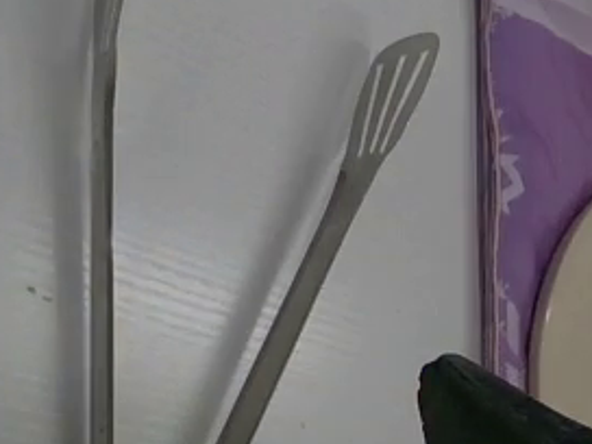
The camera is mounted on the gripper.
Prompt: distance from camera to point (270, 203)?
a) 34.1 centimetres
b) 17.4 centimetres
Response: a

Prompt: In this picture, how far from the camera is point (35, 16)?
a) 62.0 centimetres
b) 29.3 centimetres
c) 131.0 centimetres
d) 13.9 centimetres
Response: b

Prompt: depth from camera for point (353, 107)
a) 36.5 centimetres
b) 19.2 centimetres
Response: a

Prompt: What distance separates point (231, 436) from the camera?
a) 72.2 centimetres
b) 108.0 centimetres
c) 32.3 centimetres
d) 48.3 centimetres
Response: c

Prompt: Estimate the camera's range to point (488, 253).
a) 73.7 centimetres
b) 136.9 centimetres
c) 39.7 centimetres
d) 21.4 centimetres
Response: c

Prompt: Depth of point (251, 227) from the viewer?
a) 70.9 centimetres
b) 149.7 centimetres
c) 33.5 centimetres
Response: c

